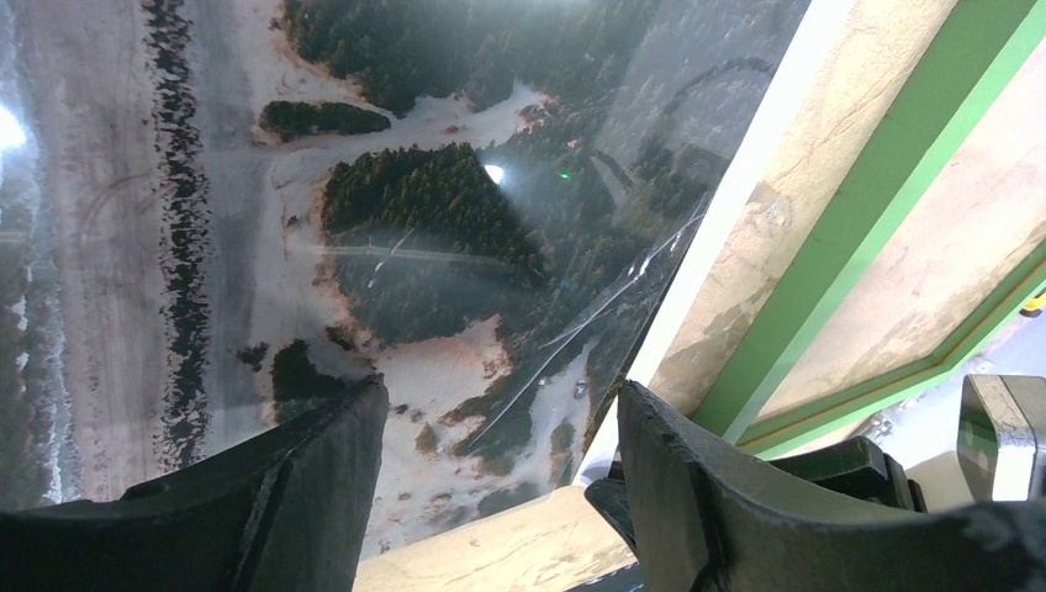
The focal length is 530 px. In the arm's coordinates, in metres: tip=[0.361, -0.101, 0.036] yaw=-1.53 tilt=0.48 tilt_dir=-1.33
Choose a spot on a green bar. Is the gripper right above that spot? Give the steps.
Green bar: pixel (989, 33)
Where the gripper would land: (481, 352)
Error right in the image ≈ 0.159 m
Error up in the image ≈ 0.074 m
Image right, in the arm's axes = (cos(yaw), sin(yaw)) = (cos(-1.53), sin(-1.53)) = (0.041, -0.999)
Image up, in the arm's axes = (-sin(yaw), cos(yaw)) = (0.999, 0.041)
Move = error right · image right + error up · image up = 0.159 · (0.041, -0.999) + 0.074 · (0.999, 0.041) = (0.080, -0.156) m
New position = tip + move = (0.361, -0.101) + (0.080, -0.156) = (0.441, -0.257) m
Distance to move = √(0.080² + (-0.156)²) = 0.175 m
Lined up (within 0.02 m)? 0.175 ≥ 0.02, so no
